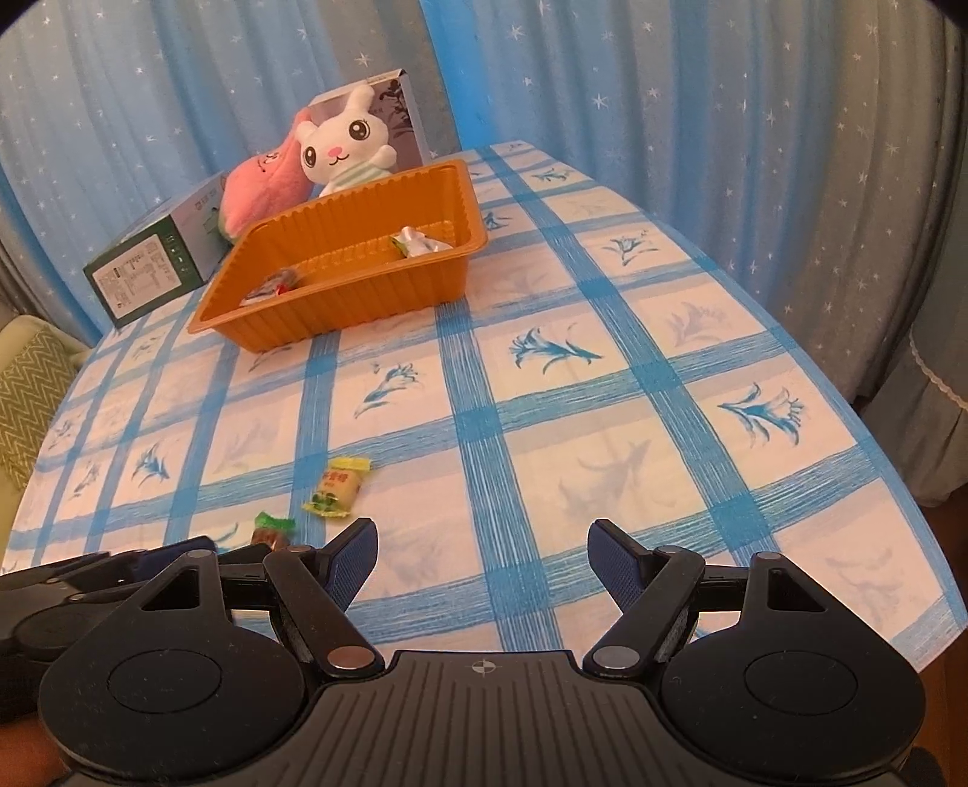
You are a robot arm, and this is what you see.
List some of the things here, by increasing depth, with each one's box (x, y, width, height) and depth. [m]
- green candy packet: [254, 511, 42, 22], 0.249 m
- yellow candy packet: [302, 456, 69, 62], 0.253 m
- orange plastic basket: [188, 160, 299, 192], 0.327 m
- white wrapped candy: [391, 226, 62, 32], 0.408 m
- white bunny plush toy: [296, 83, 100, 113], 0.466 m
- green cardboard box: [83, 173, 146, 155], 0.503 m
- pink plush toy: [219, 108, 94, 135], 0.541 m

